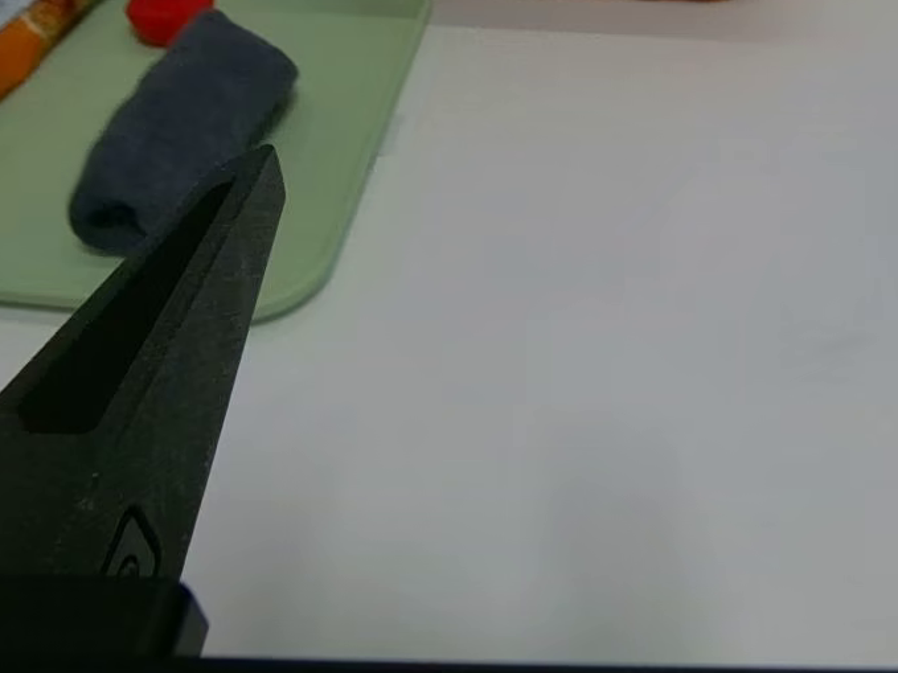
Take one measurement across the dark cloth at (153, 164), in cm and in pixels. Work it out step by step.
Physical size ≈ 11.5 cm
Edge pixels: (87, 244), (259, 38)
Size in pixels = √((259 - 87)² + (244 - 38)²) = 268 px
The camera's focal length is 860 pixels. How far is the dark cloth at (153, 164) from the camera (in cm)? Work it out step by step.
Distance = focal length × physical size / size in pixels = 860 × 11.5 / 268 = 36.9 cm
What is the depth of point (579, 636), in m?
0.241
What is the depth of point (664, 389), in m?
0.301
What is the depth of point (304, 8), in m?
0.482
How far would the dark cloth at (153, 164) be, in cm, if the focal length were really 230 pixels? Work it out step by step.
Distance = focal length × physical size / size in pixels = 230 × 11.5 / 268 = 9.9 cm
